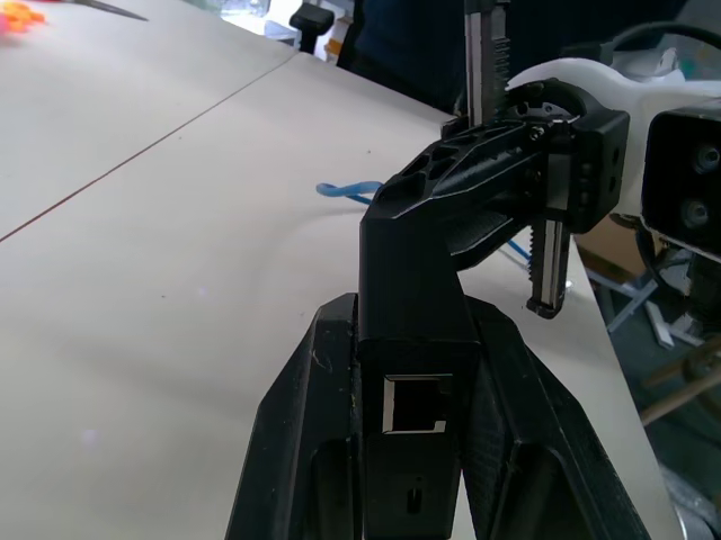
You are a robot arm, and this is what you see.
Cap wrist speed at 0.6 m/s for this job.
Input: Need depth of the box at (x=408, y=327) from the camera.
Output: 0.070 m
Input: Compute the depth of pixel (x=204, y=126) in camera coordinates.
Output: 0.373 m
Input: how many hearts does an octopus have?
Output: An octopus has three hearts.
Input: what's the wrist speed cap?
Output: 0.6 m/s
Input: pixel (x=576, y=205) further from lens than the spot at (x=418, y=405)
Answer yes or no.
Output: Yes
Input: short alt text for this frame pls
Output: Black robot gripper over a white tabletop
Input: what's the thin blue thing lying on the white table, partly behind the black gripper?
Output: It looks like a piece of blue cord or cable.
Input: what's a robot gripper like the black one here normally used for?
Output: Grasping and moving objects
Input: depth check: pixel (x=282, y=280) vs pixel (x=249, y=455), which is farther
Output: Pixel (x=282, y=280)
